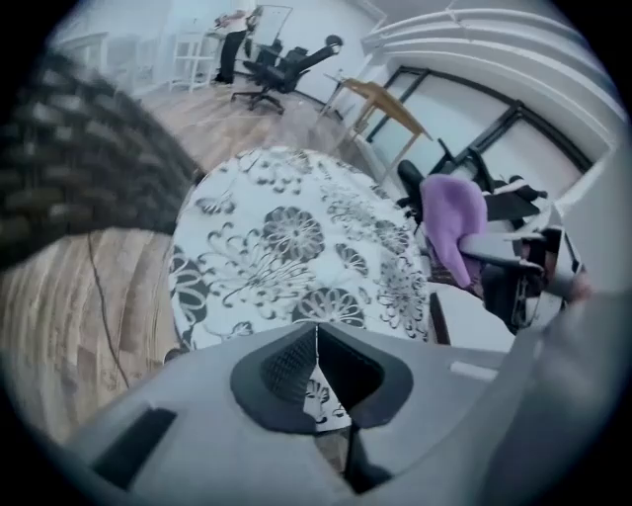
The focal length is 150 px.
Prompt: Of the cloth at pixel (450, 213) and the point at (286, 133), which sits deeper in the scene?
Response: point at (286, 133)

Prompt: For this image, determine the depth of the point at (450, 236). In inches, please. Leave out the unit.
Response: 5.9

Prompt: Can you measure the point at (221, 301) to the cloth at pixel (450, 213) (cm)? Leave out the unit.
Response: 26.0

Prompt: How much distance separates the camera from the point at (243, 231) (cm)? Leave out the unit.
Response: 13.4

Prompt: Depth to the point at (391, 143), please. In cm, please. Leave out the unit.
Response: 194.0

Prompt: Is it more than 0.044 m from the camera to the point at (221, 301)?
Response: yes

